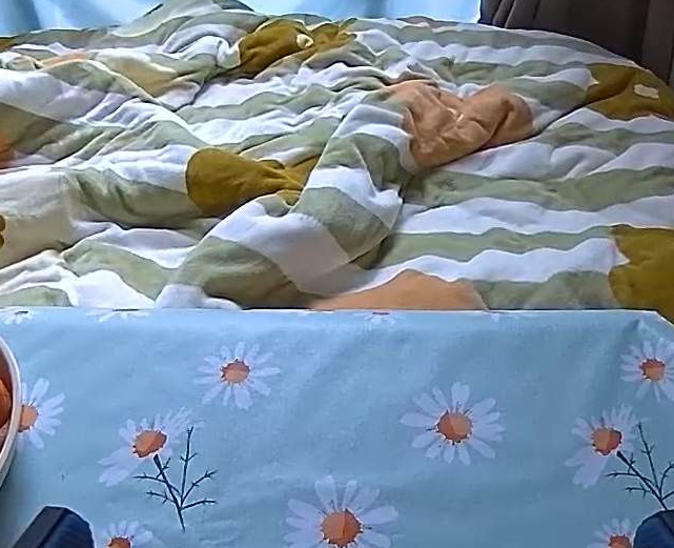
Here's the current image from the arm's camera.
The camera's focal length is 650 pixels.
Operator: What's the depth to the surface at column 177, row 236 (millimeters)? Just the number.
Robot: 818
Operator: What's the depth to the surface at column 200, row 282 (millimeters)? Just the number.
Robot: 635
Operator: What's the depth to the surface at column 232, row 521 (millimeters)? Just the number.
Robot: 346
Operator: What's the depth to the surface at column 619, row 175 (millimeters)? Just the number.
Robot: 852
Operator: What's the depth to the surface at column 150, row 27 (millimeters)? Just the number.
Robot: 1232
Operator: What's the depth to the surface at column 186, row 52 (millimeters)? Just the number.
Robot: 1145
